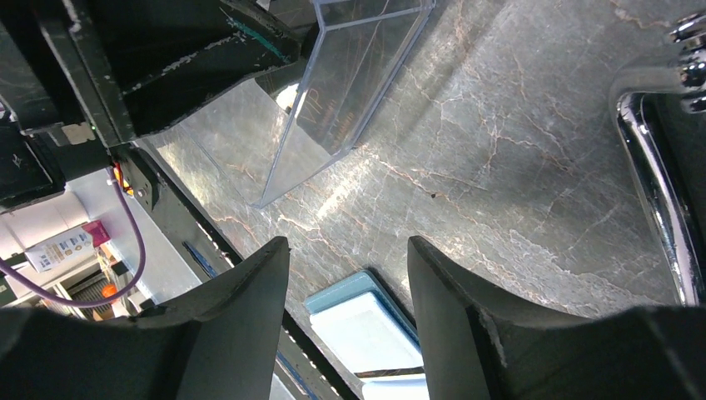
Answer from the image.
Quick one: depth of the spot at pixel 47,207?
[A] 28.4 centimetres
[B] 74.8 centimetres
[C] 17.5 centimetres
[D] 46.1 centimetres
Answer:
B
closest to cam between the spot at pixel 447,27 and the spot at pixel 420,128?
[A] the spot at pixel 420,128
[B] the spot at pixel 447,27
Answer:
B
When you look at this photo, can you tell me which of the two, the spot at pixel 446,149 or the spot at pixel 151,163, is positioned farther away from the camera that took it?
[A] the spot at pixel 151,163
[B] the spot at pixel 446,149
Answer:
A
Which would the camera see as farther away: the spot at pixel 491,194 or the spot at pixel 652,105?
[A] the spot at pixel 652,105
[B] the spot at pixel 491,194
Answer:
B
